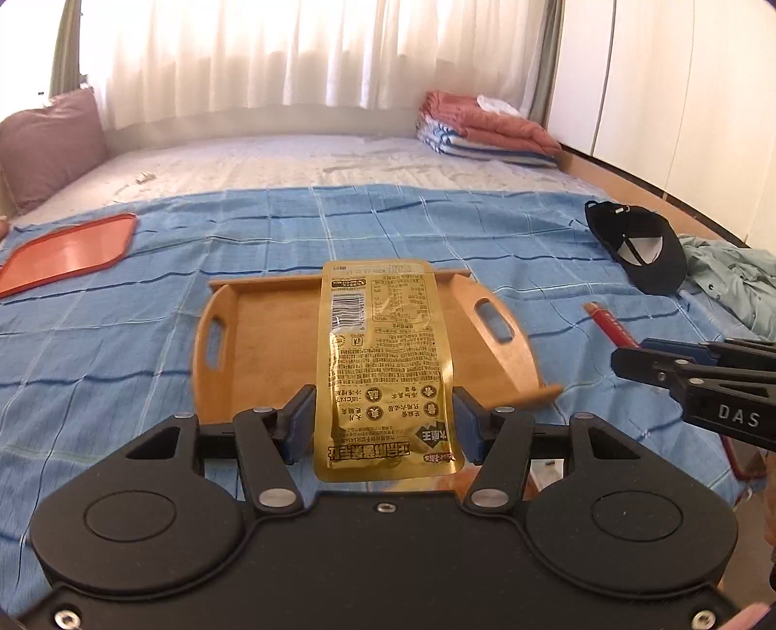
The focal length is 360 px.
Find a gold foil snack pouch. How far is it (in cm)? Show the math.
Pixel: (383, 403)
Edge pixels: (316, 372), (452, 369)
Size in pixels = √((452 - 316)² + (372 - 369)²) = 136 px
Actual size ≈ 5.9 cm
Depth = focal length × actual size / size in pixels = 360 × 5.9 / 136 = 15.6 cm
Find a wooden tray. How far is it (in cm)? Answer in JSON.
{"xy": [267, 318], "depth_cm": 42.4}
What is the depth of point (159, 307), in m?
0.416
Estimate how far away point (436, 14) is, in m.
1.263
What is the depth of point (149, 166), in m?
1.017
